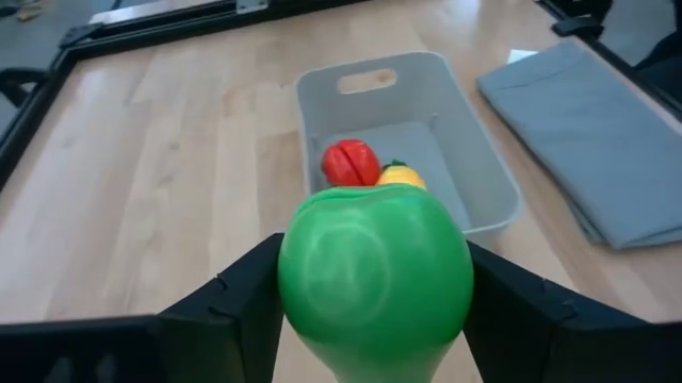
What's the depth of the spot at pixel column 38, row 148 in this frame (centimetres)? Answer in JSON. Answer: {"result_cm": 43.4}
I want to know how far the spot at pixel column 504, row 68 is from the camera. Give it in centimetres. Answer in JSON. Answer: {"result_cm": 39.5}
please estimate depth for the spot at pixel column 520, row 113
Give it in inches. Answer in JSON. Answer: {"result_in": 13.8}
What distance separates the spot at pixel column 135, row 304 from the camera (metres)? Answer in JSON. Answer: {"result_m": 0.293}
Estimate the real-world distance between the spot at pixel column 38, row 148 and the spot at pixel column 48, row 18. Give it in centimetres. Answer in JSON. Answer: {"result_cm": 343.8}
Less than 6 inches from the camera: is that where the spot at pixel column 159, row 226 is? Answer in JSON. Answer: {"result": false}
